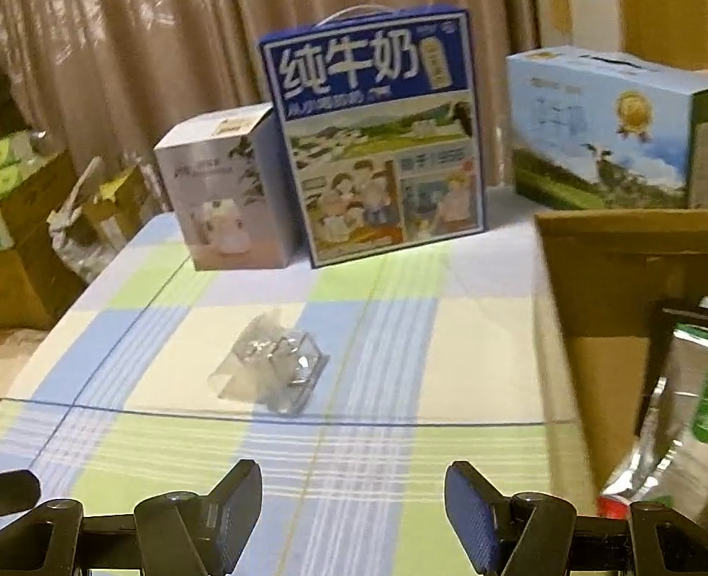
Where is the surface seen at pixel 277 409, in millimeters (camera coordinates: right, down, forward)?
(-69, 108, 472)

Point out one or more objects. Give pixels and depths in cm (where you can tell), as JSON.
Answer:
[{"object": "light-blue milk carton", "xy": [621, 130], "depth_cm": 54.0}, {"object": "white carton", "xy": [232, 188], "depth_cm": 62.8}, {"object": "tall blue milk carton", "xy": [376, 134], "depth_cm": 58.9}, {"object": "clear plastic packet", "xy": [273, 375]}, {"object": "checked tablecloth", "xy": [376, 350], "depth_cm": 51.9}, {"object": "silver-green pouch", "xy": [707, 422], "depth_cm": 28.3}]

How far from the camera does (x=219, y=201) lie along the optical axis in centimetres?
64.2

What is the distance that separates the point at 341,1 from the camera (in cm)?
143.4

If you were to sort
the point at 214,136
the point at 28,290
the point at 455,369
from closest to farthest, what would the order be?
the point at 455,369, the point at 214,136, the point at 28,290

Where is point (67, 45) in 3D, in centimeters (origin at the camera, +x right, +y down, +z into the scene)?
(-99.8, -88.4, 158.6)

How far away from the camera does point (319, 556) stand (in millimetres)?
338

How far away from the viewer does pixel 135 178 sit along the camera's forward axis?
1286 mm

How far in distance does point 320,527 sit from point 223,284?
0.39 m

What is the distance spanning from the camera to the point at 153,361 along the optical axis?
1.844ft

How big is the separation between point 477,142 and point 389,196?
12.2 cm

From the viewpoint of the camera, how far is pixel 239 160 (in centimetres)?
60.5

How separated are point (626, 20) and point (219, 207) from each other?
0.60 metres

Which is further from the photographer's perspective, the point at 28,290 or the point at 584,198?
the point at 28,290

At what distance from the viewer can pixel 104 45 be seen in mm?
1568

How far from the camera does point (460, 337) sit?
20.15 inches

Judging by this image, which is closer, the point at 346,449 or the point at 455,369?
the point at 346,449

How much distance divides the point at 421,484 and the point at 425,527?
0.04m
